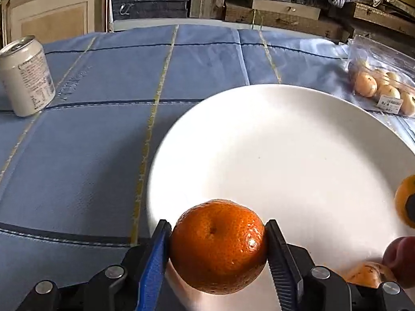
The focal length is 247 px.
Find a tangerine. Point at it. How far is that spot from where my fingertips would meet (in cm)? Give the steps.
Where the fingertips would meet: at (218, 227), depth ≈ 13.1 cm
Tangerine: at (218, 252), depth ≈ 9.8 cm
Forward = object depth - fingertip depth = 9.8 - 13.1 = -3.3 cm
Right of the fingertips ≈ 0.0 cm
Down from the fingertips ≈ 0.2 cm
Distance = √(forward² + right² + down²) = √((-3.3)² + 0.0² + 0.2²) = 3.3 cm
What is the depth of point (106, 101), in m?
0.261
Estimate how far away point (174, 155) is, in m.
0.173
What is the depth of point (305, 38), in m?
0.435
